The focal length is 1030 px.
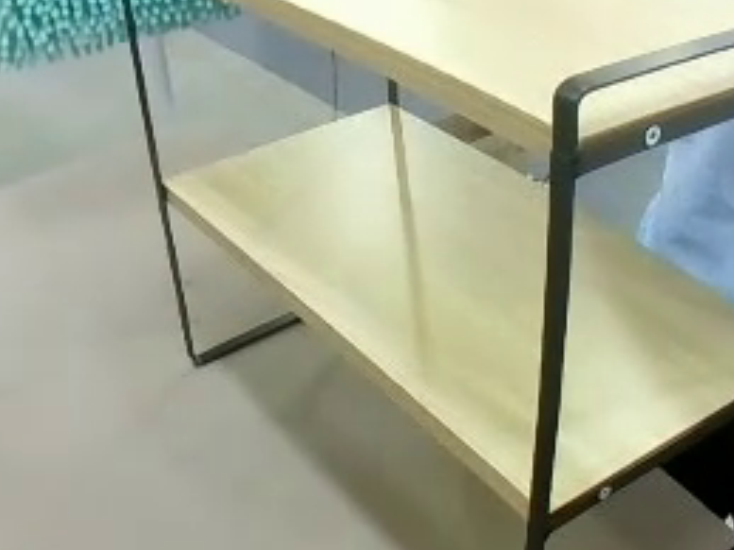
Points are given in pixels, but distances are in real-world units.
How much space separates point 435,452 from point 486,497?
0.056 metres

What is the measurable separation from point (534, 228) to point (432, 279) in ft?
0.283

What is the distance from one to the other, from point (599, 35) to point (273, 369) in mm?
442

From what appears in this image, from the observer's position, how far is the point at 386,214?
66.5cm

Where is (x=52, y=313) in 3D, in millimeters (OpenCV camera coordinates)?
(-277, 29, 875)

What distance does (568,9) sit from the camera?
45.5 centimetres

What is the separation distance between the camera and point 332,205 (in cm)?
67.8

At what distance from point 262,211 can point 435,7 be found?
9.88 inches

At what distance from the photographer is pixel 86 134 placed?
3269 mm

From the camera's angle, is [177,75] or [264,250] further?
[177,75]

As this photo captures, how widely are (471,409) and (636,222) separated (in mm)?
2266

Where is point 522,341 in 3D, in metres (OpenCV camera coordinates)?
(0.084, 0.035, 0.545)

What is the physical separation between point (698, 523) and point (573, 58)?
0.365 metres

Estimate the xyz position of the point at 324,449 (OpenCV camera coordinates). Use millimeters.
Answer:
(-30, 123, 716)

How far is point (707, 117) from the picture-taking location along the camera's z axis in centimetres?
37.6

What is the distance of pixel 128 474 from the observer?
27.67 inches

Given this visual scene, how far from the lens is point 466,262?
61.4 centimetres

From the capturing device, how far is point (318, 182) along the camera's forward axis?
708 millimetres

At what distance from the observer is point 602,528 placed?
25.13 inches
